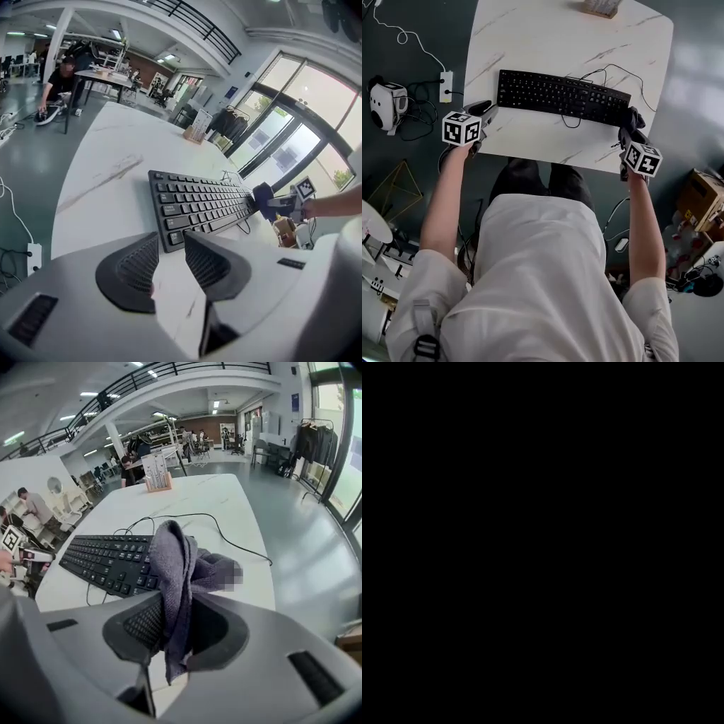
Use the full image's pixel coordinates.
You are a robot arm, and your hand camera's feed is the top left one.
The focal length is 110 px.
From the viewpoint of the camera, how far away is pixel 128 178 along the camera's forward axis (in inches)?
6.54

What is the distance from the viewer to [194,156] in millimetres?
378

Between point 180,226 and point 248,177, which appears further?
point 248,177

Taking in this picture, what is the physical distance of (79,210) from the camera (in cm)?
9.3

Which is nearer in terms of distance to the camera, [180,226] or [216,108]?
[180,226]

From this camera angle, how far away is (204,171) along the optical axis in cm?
34.8

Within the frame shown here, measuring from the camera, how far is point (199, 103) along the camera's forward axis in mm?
3535

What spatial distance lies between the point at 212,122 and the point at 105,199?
357.0 centimetres

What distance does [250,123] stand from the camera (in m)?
2.626

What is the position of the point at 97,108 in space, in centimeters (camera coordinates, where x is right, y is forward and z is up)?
(-162.0, 150.4, 145.3)

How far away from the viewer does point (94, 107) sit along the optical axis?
145.4 centimetres

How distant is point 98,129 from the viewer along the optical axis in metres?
0.192

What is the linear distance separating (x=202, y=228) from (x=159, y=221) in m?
0.072

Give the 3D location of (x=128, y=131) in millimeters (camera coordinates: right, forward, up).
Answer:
(-139, 254, 134)

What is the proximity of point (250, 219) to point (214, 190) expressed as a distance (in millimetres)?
218

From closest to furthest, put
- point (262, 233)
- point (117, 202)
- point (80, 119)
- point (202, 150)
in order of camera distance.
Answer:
point (117, 202) < point (262, 233) < point (202, 150) < point (80, 119)

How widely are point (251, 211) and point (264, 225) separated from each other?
0.504 feet
